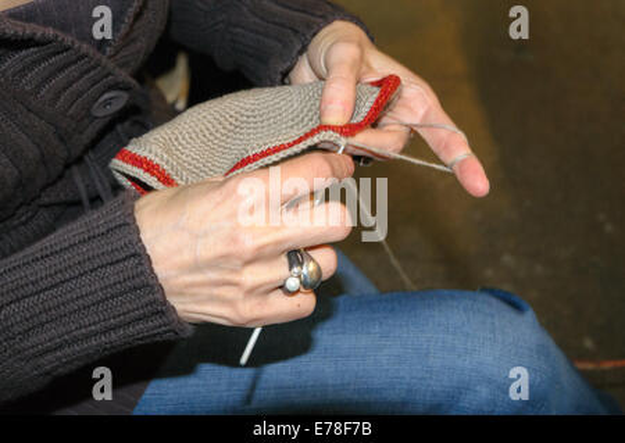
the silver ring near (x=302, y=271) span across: 2.3 cm.
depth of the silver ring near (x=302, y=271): 46.9 cm.
